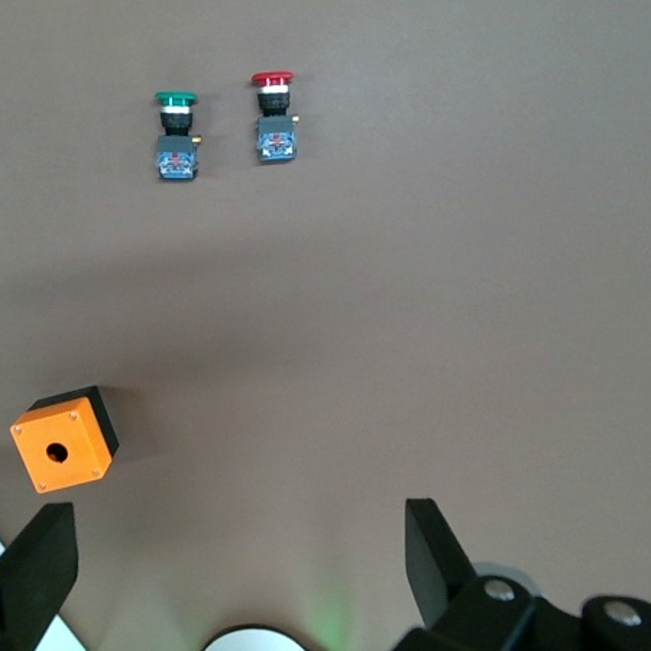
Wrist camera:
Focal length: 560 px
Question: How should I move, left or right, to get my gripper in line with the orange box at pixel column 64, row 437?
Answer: From what I can see, left.

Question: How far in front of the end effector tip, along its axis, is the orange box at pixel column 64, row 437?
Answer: I'd say 379 mm.

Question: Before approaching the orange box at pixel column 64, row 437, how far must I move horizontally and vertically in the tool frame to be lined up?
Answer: Move the gripper 197 mm left and 115 mm down.

